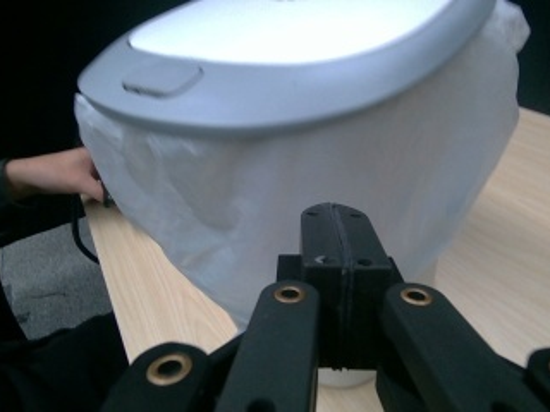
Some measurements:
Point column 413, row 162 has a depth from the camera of 0.164 m.
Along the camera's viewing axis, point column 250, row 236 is 0.169 m out.
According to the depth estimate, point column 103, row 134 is 0.165 m from the camera.
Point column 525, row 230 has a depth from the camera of 0.362 m.
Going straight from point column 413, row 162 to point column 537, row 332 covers 0.229 m.
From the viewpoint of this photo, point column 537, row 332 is 0.288 m away.
